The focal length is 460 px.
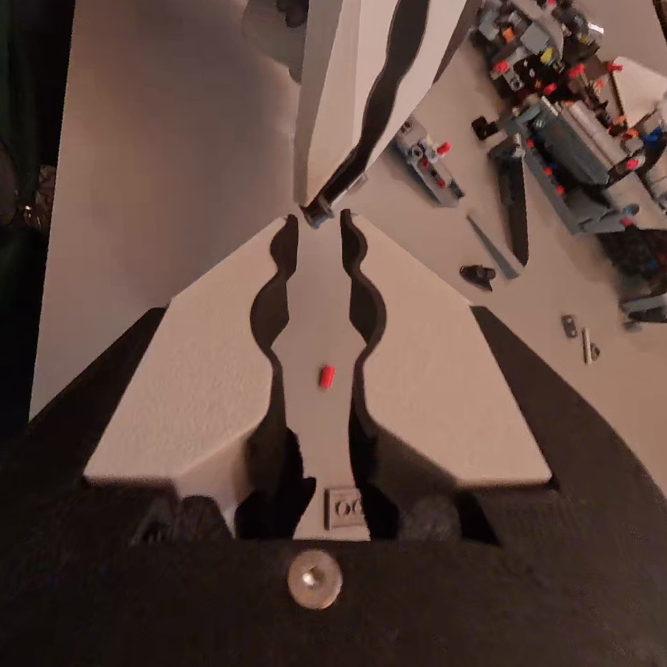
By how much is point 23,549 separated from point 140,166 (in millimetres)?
172

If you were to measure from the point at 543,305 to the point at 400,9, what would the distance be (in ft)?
0.702

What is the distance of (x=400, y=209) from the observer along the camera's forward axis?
0.257 meters

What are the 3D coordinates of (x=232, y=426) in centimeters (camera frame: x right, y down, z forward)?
(-1.5, 1.3, 7.3)

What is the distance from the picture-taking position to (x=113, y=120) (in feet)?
0.611

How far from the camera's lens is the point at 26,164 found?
0.559 ft

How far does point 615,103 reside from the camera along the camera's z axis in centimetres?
40.0

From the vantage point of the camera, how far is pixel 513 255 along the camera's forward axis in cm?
28.3

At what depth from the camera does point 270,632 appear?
5.1 centimetres

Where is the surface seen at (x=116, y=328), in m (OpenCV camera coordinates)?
(-0.085, -0.004, 0.178)

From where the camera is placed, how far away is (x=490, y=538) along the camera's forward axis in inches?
2.52

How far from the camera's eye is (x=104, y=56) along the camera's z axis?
0.616ft

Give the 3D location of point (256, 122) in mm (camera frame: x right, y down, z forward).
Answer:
(-40, -111, 221)

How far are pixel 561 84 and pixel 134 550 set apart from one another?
361mm

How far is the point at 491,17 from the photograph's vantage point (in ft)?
0.968
